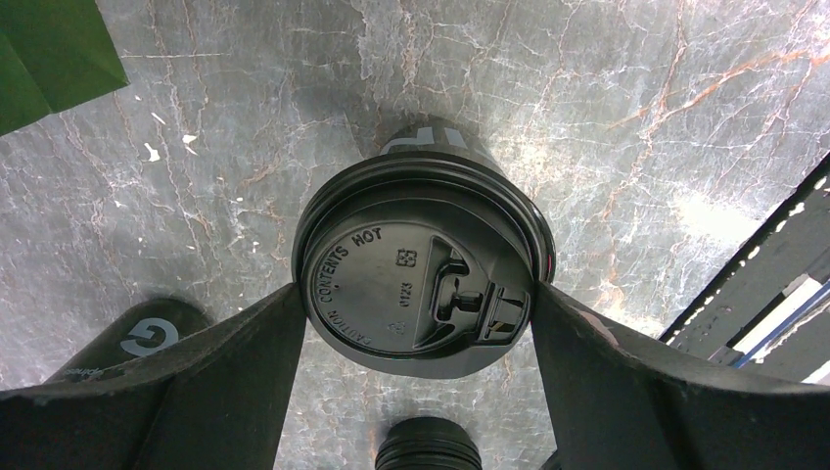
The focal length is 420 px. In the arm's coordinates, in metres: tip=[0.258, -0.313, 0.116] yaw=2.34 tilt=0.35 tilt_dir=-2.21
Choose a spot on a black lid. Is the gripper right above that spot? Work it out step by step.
Black lid: at (416, 266)
Going straight down, the gripper lands at: (416, 289)
Gap right in the image ≈ 0.001 m
Gap up in the image ≈ 0.013 m
Image right, in the arm's axes = (cos(yaw), sin(yaw)) = (cos(2.34), sin(2.34)) = (-0.696, 0.718)
Image up, in the arm's axes = (-sin(yaw), cos(yaw)) = (-0.718, -0.696)
Move = gap right × image right + gap up × image up = 0.001 × (-0.696, 0.718) + 0.013 × (-0.718, -0.696) = (-0.010, -0.008) m
New position = tip + move = (0.258, -0.313) + (-0.010, -0.008) = (0.248, -0.321) m
Distance to move = √((-0.010)² + (-0.008)²) = 0.013 m
Lined up (within 0.02 m)? 0.013 < 0.02, so yes
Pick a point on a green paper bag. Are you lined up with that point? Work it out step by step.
Green paper bag: at (62, 69)
Going straight down, the gripper lands at: (416, 289)
Gap right in the image ≈ -0.153 m
Gap up in the image ≈ 0.063 m
Image right, in the arm's axes = (cos(yaw), sin(yaw)) = (cos(2.34), sin(2.34)) = (-0.696, 0.718)
Image up, in the arm's axes = (-sin(yaw), cos(yaw)) = (-0.718, -0.696)
Move = gap right × image right + gap up × image up = -0.153 × (-0.696, 0.718) + 0.063 × (-0.718, -0.696) = (0.061, -0.154) m
New position = tip + move = (0.258, -0.313) + (0.061, -0.154) = (0.319, -0.467) m
Distance to move = √(0.061² + (-0.154)²) = 0.166 m
Lined up (within 0.02 m)? 0.166 ≥ 0.02, so no
